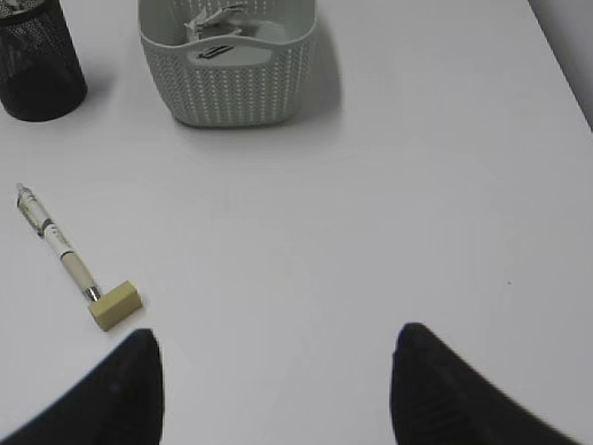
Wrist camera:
Operator: Pushing the eraser located at <115, 304> from its left side in the image, would it travel toward the middle or the edge of the photo?
Robot: the middle
Operator: Gust hitting the eraser located at <115, 304> on its centre-facing side: would it move right or left in the photo?
Robot: left
